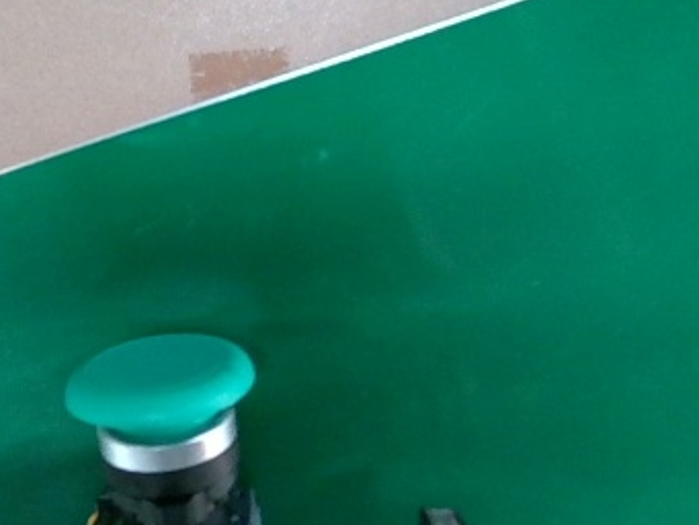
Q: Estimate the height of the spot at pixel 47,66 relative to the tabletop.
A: It's 0.0 cm up.
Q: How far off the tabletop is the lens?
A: It's 24.0 cm up.
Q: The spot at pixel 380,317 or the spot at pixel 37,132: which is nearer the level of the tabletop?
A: It's the spot at pixel 37,132.
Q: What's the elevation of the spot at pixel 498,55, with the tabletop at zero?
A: Its height is 7.2 cm.
